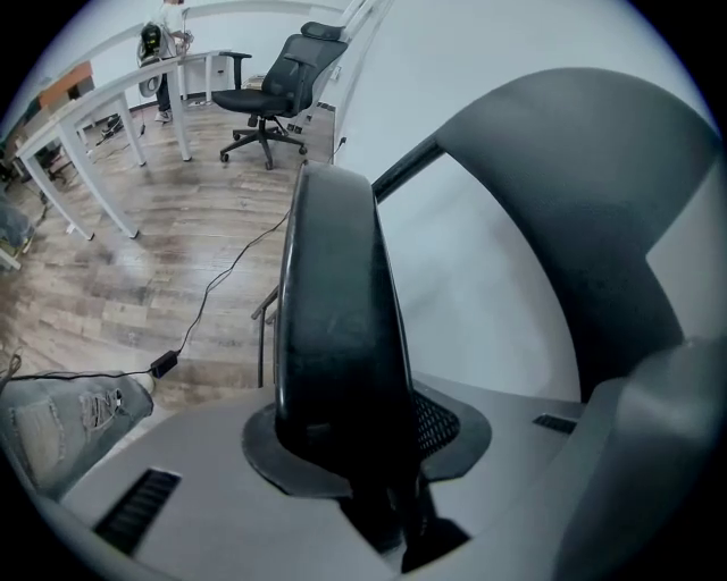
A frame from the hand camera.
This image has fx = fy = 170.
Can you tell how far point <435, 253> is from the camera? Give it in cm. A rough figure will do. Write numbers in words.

twenty-three centimetres

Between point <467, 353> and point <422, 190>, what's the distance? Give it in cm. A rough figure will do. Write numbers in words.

twenty-six centimetres

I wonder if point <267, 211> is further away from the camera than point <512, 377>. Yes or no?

yes

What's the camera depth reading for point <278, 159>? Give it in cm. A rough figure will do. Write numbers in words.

one hundred five centimetres

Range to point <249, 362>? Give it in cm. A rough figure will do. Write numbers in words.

sixty centimetres

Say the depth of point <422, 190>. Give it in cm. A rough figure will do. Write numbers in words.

twenty-six centimetres

